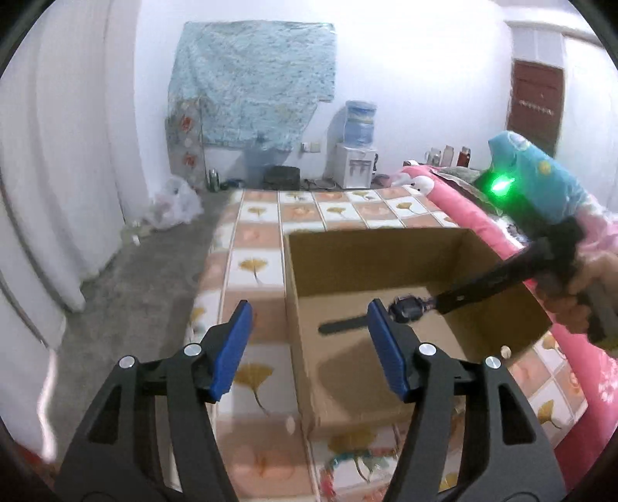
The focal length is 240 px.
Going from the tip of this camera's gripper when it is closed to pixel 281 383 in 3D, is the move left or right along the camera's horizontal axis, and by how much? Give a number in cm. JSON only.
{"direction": "left", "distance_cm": 3.3}

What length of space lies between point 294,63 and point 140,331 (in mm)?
1993

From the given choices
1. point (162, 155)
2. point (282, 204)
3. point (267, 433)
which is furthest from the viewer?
point (162, 155)

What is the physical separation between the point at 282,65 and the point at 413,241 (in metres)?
1.828

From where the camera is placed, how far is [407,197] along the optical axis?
67.0 centimetres

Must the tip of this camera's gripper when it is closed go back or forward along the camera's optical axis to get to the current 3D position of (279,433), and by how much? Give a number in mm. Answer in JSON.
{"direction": "forward", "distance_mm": 60}

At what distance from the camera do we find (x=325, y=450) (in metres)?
0.176

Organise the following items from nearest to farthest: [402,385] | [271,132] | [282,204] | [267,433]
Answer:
1. [402,385]
2. [267,433]
3. [282,204]
4. [271,132]

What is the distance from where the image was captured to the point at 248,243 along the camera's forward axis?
0.448 m

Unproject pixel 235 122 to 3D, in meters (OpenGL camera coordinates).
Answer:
(-0.602, 0.994, -1.653)

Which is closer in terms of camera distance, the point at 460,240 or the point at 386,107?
the point at 460,240

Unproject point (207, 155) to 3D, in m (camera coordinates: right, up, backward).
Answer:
(-0.860, 0.766, -1.741)

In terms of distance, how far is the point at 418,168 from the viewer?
77.4 cm

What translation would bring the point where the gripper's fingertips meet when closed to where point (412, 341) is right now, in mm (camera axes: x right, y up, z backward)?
(39, -1, 51)

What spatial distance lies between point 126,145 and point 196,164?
648mm

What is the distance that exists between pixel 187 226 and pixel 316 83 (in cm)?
146.4

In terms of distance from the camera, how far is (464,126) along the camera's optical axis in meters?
1.824

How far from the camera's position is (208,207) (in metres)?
1.603

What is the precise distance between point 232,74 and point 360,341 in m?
1.929

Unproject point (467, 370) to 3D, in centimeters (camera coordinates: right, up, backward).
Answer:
(5.6, -4.4, -6.3)

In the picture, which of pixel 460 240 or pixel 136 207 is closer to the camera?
pixel 460 240

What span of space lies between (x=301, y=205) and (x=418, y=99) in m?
1.898

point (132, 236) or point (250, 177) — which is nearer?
point (132, 236)

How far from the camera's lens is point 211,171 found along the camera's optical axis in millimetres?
1790

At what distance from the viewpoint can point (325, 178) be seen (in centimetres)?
206.3

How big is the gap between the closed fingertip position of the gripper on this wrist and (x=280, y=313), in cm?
20.8

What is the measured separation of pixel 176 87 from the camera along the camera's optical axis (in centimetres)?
128.4
